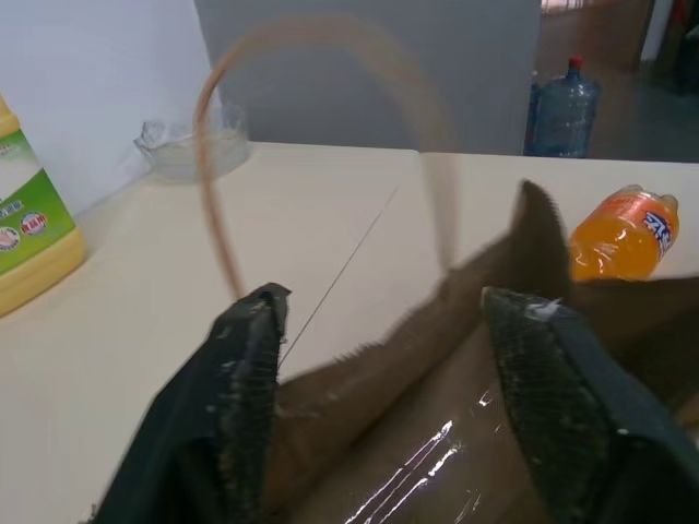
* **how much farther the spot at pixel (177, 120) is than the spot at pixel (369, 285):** 31.3 centimeters
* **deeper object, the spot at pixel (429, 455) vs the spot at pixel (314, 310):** the spot at pixel (314, 310)
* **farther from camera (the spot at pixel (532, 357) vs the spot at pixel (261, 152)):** the spot at pixel (261, 152)
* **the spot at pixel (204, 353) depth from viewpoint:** 7.4 centimeters
